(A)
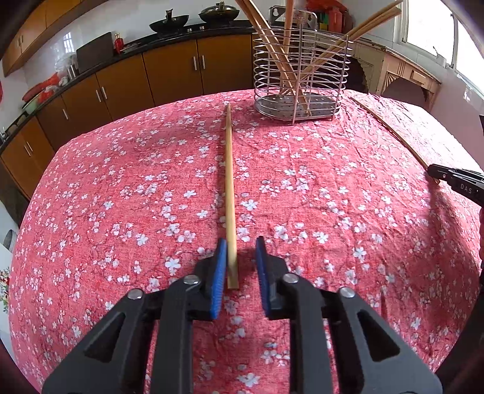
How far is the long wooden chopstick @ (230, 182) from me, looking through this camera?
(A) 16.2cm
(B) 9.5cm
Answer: A
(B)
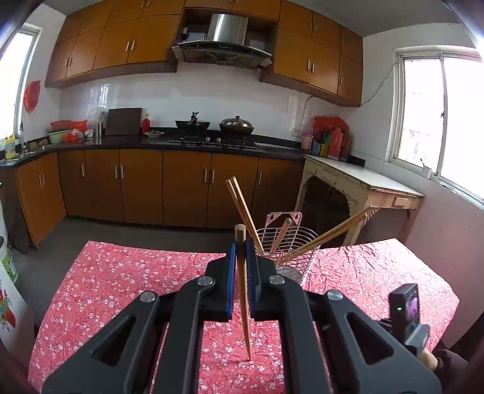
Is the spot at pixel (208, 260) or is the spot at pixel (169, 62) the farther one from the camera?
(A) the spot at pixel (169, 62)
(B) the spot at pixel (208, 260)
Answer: A
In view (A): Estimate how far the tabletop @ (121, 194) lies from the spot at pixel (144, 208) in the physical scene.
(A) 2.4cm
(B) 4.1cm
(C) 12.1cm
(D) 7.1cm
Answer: B
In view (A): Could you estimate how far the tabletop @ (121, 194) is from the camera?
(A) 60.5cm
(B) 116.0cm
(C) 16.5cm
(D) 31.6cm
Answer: C
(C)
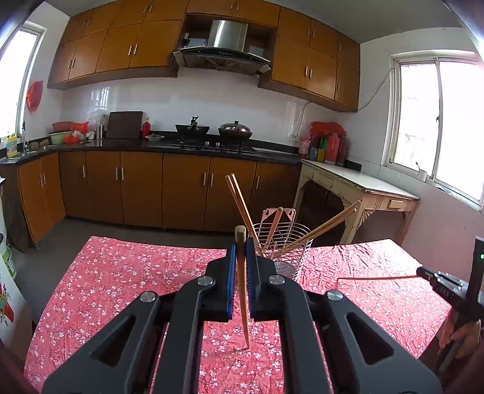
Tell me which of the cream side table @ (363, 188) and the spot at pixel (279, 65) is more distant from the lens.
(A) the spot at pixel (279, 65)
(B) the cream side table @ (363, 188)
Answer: A
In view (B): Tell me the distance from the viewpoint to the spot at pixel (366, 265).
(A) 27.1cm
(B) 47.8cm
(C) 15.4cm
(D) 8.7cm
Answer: B
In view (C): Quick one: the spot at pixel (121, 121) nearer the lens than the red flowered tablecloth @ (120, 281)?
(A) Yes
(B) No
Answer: B
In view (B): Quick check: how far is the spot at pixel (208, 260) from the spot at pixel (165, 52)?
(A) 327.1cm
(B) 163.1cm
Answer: B
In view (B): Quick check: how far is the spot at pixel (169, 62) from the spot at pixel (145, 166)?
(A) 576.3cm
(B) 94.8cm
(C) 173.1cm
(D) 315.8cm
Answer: B
